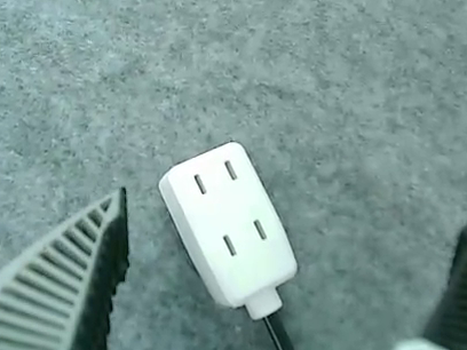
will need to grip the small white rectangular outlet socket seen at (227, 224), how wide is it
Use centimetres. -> Best guess: 2.7 centimetres.
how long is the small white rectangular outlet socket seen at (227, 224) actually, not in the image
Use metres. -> 0.048 metres end to end.
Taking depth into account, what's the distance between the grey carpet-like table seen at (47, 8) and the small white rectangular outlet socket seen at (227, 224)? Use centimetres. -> They're about 8.6 centimetres apart.
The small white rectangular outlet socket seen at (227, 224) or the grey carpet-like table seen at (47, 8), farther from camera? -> The grey carpet-like table is the more distant one.
